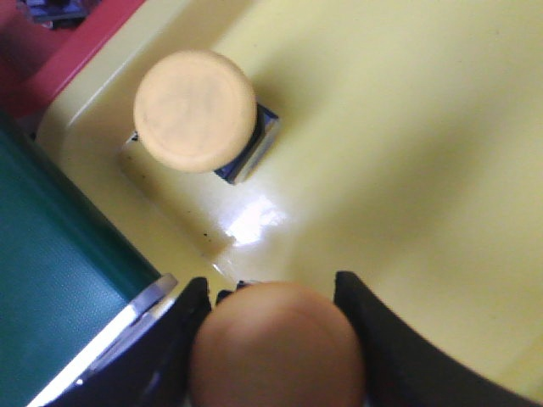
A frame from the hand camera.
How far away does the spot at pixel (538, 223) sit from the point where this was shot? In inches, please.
7.5 in
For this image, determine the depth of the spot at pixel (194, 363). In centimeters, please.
8.4 cm
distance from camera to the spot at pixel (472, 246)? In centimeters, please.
19.3 cm
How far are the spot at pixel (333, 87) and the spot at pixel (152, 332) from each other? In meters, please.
0.151 m
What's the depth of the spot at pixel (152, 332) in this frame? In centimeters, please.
8.5 cm
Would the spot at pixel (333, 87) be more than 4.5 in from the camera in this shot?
Yep
